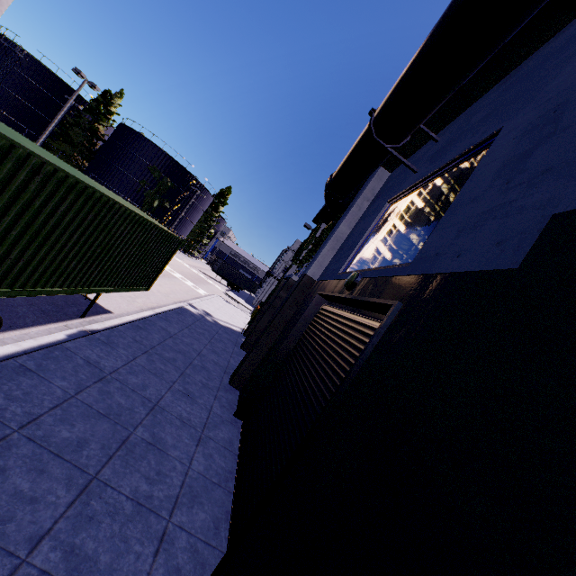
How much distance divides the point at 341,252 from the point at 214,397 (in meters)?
6.18

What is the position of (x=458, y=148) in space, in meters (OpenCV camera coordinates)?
(3.35, -2.73, 5.66)

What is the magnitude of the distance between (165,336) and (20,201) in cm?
746

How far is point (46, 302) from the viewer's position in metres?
8.16

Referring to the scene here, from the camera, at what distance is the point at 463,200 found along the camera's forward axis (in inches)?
159

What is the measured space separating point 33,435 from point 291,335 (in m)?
5.90

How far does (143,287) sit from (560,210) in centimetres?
1120

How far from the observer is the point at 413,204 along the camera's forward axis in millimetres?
6449

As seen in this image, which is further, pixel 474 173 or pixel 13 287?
pixel 13 287

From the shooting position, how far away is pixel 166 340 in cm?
1053

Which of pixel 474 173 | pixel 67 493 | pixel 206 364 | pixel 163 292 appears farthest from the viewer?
pixel 163 292

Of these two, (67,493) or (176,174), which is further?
(176,174)

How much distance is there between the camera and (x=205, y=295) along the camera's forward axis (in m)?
27.6

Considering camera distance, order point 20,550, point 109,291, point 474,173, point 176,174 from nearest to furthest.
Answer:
1. point 20,550
2. point 474,173
3. point 109,291
4. point 176,174

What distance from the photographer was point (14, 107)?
4244 centimetres

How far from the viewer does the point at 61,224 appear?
504 cm

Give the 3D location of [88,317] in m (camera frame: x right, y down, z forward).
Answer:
(-6.21, 0.91, 8.98)

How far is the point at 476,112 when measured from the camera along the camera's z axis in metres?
6.09

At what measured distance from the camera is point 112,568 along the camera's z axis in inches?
129

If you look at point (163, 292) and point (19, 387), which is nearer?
point (19, 387)

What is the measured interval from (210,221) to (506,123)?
64.4 m

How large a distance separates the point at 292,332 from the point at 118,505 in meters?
5.54

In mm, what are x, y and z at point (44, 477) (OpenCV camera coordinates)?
(-3130, 2436, 3703)
